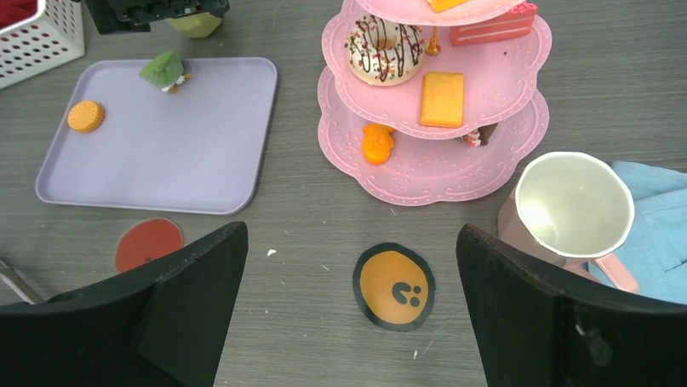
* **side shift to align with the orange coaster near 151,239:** left: 24.1 cm
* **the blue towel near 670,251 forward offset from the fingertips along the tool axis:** 7.6 cm
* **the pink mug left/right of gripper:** right
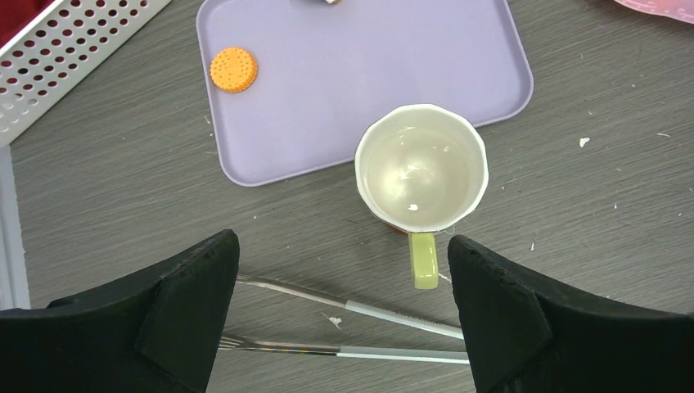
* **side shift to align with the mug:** right: 6.7 cm
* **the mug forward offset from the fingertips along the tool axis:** 14.4 cm
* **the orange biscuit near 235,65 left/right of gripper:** left
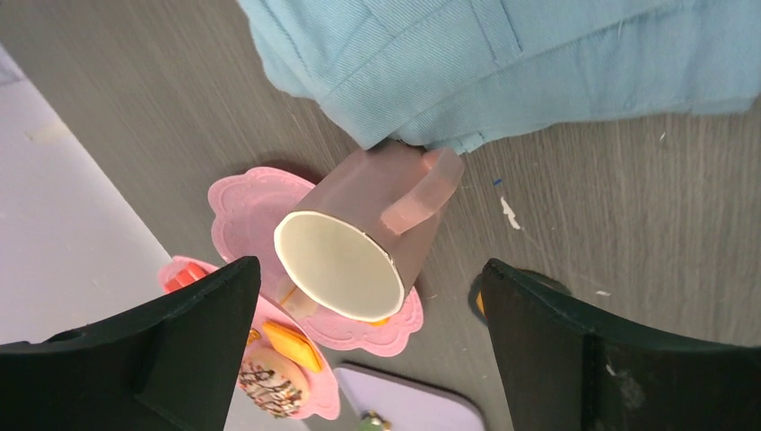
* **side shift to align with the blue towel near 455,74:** right: 4.4 cm
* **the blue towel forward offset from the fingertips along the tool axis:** 10.1 cm
